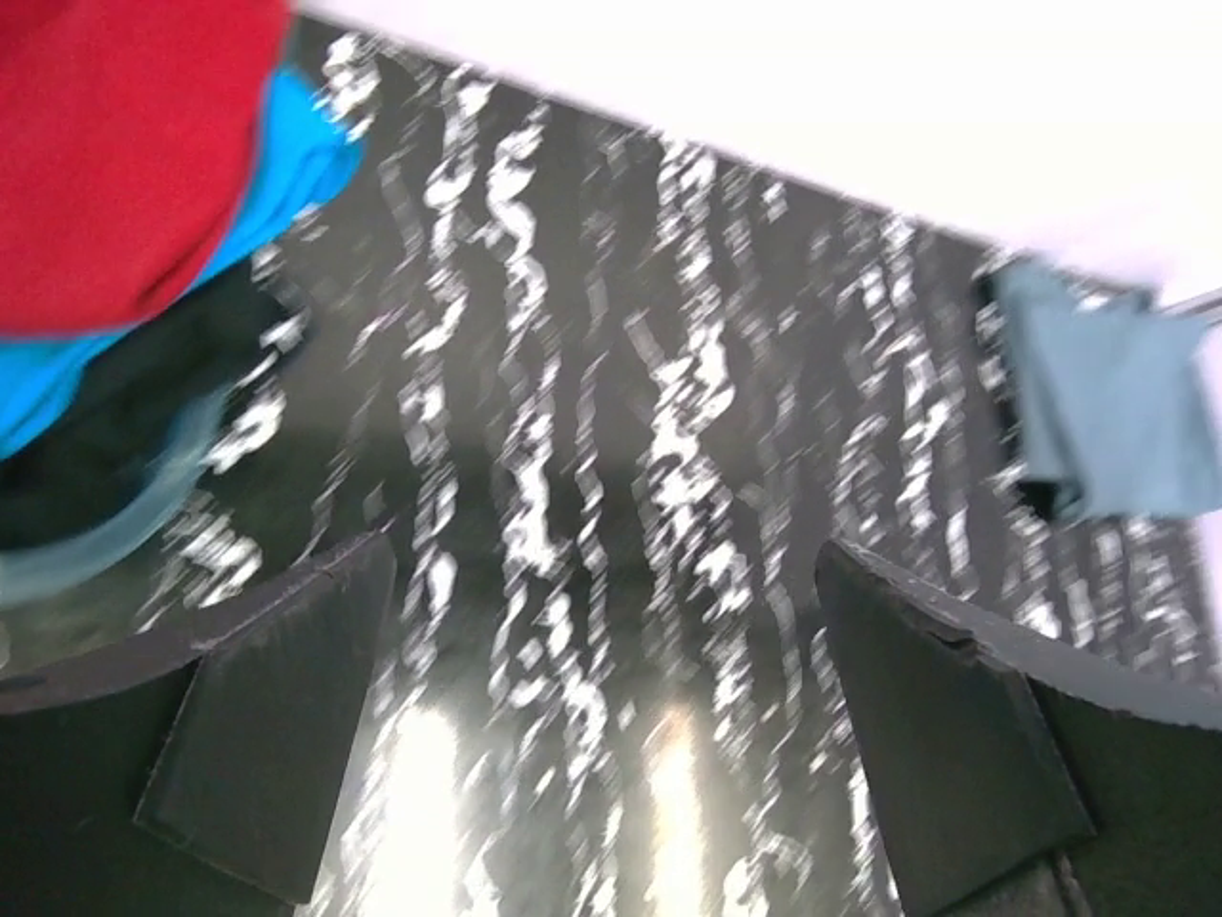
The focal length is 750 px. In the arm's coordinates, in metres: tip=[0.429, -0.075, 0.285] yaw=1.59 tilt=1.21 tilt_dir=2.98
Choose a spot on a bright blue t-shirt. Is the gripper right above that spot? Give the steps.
Bright blue t-shirt: at (287, 163)
Spot straight below the gripper: (372, 643)
Error right in the picture ≈ -0.074 m
Error up in the picture ≈ 0.178 m
Picture right, in the arm's axes = (cos(yaw), sin(yaw)) = (cos(1.59), sin(1.59)) = (-0.019, 1.000)
Picture up, in the arm's axes = (-sin(yaw), cos(yaw)) = (-1.000, -0.019)
Move = error right × picture right + error up × picture up = -0.074 × (-0.019, 1.000) + 0.178 × (-1.000, -0.019) = (-0.177, -0.077) m
New position = tip + move = (0.429, -0.075) + (-0.177, -0.077) = (0.252, -0.152) m
Length of the move = √((-0.177)² + (-0.077)²) = 0.193 m
Lined up (within 0.02 m)? 0.193 ≥ 0.02, so no
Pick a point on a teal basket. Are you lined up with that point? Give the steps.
Teal basket: at (115, 545)
Spot straight below the gripper: (372, 643)
Error right in the picture ≈ -0.110 m
Error up in the picture ≈ 0.026 m
Picture right, in the arm's axes = (cos(yaw), sin(yaw)) = (cos(1.59), sin(1.59)) = (-0.019, 1.000)
Picture up, in the arm's axes = (-sin(yaw), cos(yaw)) = (-1.000, -0.019)
Move = error right × picture right + error up × picture up = -0.110 × (-0.019, 1.000) + 0.026 × (-1.000, -0.019) = (-0.024, -0.110) m
New position = tip + move = (0.429, -0.075) + (-0.024, -0.110) = (0.405, -0.185) m
Length of the move = √((-0.024)² + (-0.110)²) = 0.113 m
Lined up (within 0.02 m)? 0.113 ≥ 0.02, so no
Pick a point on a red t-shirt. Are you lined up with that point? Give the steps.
Red t-shirt: at (115, 153)
Spot straight below the gripper: (372, 643)
Error right in the picture ≈ -0.130 m
Error up in the picture ≈ 0.162 m
Picture right, in the arm's axes = (cos(yaw), sin(yaw)) = (cos(1.59), sin(1.59)) = (-0.019, 1.000)
Picture up, in the arm's axes = (-sin(yaw), cos(yaw)) = (-1.000, -0.019)
Move = error right × picture right + error up × picture up = -0.130 × (-0.019, 1.000) + 0.162 × (-1.000, -0.019) = (-0.160, -0.133) m
New position = tip + move = (0.429, -0.075) + (-0.160, -0.133) = (0.269, -0.208) m
Length of the move = √((-0.160)² + (-0.133)²) = 0.208 m
Lined up (within 0.02 m)? 0.208 ≥ 0.02, so no
